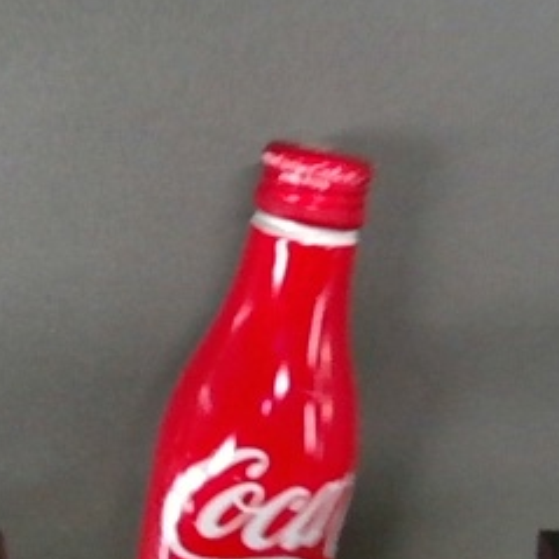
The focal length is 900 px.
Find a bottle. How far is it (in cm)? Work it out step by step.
Pixel: (253, 461)
Opposite edges: (156, 463), (348, 502)
Apparent span = sqrt((348 - 156)**2 + (502 - 463)**2) = 196 px
Actual span ~ 4.9 cm
Depth = focal length * actual span / apparent span = 900 * 4.9 / 196 = 22.5 cm
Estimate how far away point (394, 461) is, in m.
0.265
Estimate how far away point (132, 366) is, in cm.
26.1
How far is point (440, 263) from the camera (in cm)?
25.5
